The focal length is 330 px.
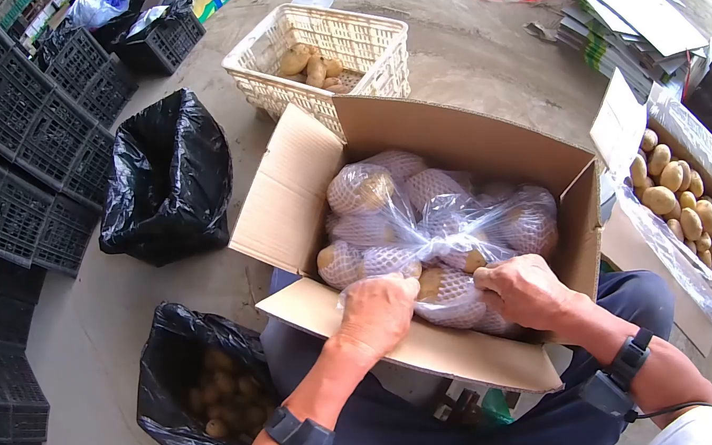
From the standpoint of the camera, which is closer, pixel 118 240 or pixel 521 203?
pixel 521 203

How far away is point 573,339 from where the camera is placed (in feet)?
0.944

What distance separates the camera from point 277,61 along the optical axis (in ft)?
3.385

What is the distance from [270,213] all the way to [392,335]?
271mm

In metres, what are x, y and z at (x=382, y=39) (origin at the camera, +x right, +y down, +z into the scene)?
(0.074, -0.544, 0.856)

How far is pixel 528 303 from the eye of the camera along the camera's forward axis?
326 mm

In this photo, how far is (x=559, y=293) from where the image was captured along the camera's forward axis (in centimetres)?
31.9

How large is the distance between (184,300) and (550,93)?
1.428 m

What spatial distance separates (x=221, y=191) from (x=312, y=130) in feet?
1.729

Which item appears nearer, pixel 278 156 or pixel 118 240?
pixel 278 156

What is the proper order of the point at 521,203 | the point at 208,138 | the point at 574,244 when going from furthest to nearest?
the point at 208,138 → the point at 521,203 → the point at 574,244

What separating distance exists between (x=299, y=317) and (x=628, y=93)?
800mm

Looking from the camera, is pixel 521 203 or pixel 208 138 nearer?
pixel 521 203

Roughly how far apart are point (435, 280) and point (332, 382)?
0.227m

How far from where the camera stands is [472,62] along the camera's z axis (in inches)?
40.02

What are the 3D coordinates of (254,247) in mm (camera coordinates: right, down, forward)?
(-156, 39, 483)

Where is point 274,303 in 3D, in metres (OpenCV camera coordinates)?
(-0.115, 0.113, 0.436)

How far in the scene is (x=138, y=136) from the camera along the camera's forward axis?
2.897ft

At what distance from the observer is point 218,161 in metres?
0.962

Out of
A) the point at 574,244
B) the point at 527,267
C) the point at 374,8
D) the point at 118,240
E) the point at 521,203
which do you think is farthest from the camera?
the point at 374,8

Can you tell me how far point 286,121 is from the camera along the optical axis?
53.1cm

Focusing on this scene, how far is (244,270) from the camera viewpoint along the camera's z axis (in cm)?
92.7

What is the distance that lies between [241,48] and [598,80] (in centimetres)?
128.0
